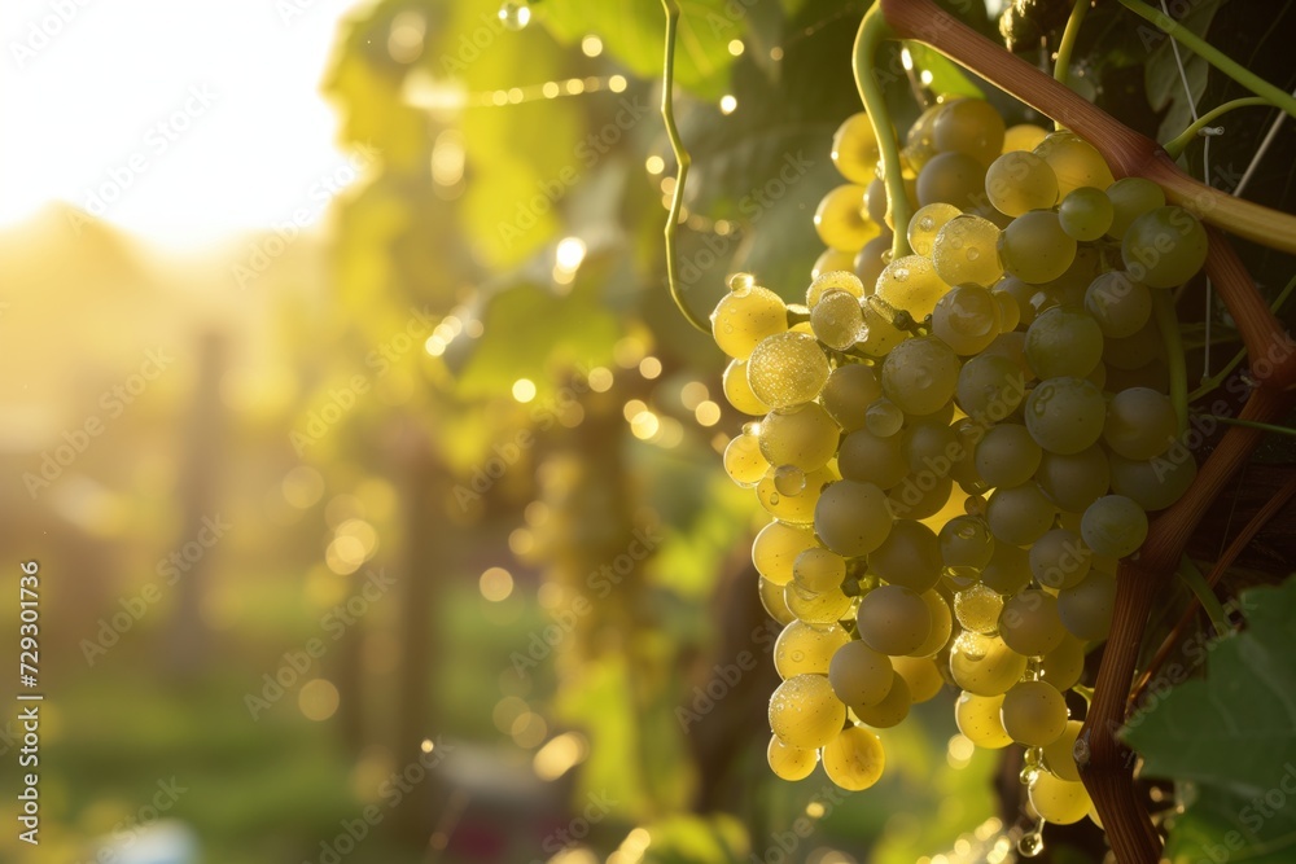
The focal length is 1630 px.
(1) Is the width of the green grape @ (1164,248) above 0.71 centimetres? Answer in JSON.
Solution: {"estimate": true}
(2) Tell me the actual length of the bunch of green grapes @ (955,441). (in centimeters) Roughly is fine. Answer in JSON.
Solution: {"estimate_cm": 14}
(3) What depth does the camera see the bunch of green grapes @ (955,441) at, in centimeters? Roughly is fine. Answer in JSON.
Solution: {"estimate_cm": 35}
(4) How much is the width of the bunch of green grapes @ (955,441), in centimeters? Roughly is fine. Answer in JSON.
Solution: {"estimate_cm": 10}
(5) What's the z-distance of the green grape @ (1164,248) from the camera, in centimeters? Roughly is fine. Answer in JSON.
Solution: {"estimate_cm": 33}
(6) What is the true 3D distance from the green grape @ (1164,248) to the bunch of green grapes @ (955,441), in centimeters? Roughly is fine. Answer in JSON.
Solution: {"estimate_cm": 6}
